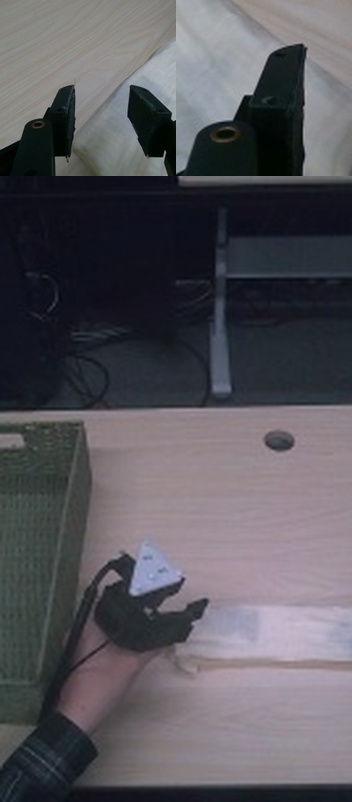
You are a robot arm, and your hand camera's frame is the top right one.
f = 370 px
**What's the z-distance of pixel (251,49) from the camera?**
About 17.3 centimetres

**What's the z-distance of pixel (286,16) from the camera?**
About 19.3 centimetres

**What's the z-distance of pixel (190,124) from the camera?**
About 16.7 centimetres

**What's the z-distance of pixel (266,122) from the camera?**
About 7.6 centimetres

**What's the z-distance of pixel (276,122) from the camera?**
About 7.5 centimetres

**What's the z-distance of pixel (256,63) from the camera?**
About 16.9 centimetres

